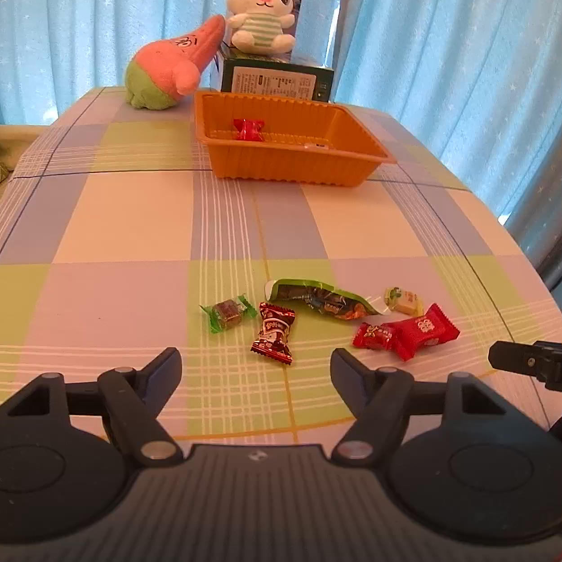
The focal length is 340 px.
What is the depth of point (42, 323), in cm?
25.0
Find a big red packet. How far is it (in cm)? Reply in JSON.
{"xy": [425, 331], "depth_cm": 27.6}
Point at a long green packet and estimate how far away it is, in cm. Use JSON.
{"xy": [322, 299], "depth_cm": 28.9}
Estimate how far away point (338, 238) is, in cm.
38.7
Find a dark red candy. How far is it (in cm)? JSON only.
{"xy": [273, 333], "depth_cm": 26.5}
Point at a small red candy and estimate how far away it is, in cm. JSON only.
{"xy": [374, 336], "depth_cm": 27.8}
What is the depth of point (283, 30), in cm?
51.4
